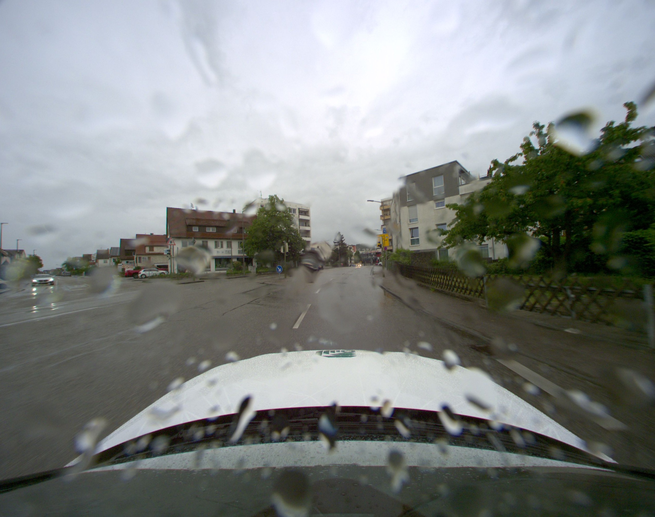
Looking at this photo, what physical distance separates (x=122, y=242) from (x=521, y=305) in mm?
95259

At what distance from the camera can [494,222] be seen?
9.92 metres

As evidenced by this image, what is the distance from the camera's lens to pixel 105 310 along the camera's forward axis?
8460 mm

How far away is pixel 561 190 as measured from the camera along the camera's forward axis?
26.9 feet

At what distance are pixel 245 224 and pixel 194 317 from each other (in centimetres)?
4790

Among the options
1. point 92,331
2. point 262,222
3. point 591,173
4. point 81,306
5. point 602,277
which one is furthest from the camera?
point 262,222

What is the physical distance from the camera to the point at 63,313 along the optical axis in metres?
8.37

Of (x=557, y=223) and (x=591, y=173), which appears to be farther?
(x=557, y=223)

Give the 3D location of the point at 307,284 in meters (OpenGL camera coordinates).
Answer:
(-1.65, -1.77, -16.24)

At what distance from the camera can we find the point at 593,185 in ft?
25.6

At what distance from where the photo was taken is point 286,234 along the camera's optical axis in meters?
43.1

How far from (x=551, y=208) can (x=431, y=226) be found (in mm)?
20428

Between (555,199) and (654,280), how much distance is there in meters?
7.20

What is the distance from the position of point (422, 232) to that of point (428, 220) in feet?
5.67

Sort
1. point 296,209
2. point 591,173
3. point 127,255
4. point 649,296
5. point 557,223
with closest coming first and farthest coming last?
1. point 649,296
2. point 591,173
3. point 557,223
4. point 296,209
5. point 127,255

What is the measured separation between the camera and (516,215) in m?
9.52

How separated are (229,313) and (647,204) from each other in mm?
13728

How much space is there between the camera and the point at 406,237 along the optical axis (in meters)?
31.8

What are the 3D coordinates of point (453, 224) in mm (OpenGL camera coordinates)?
(5650, 1510, -11401)

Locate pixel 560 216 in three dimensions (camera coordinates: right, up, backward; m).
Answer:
(8.62, 1.51, -9.24)

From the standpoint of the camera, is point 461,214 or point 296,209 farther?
point 296,209

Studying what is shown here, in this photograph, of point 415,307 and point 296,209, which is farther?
point 296,209

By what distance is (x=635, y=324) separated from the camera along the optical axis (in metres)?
3.67
